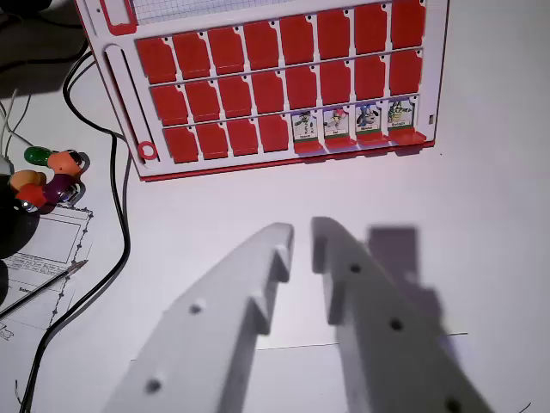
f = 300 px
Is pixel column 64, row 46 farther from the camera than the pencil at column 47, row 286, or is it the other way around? Probably pixel column 64, row 46.
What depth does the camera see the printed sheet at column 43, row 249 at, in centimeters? Looks like 31.0 centimeters.
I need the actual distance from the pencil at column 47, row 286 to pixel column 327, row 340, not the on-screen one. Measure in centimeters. approx 27.8 centimeters
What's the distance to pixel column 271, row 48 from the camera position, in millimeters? Its depth is about 261 millimeters.
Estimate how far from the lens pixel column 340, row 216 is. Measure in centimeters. 29.7 centimeters.
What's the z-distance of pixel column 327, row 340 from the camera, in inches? Close to 10.3 inches.
